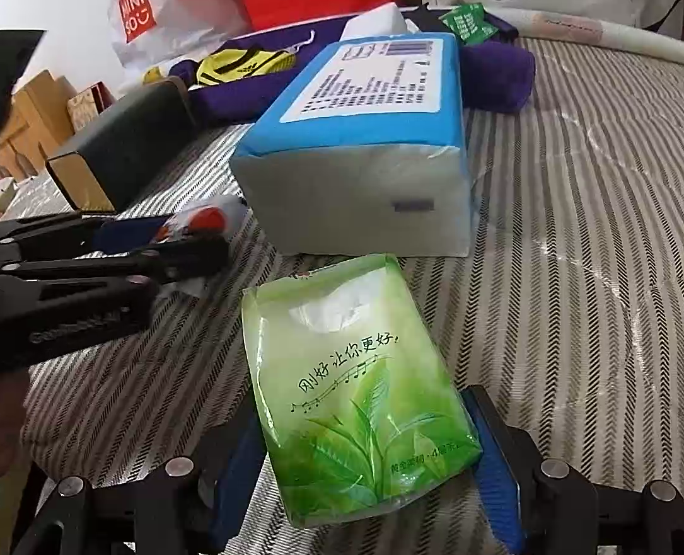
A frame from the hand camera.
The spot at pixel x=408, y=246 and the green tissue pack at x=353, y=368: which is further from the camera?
the spot at pixel x=408, y=246
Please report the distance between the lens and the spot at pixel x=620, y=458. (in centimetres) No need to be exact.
approx. 9cm
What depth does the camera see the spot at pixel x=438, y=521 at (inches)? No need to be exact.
approx. 4in
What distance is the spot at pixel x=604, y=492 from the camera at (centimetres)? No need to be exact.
approx. 6cm
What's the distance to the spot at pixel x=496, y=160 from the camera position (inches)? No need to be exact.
approx. 8in
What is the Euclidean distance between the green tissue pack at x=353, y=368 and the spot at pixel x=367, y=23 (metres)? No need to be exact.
approx. 0.29m
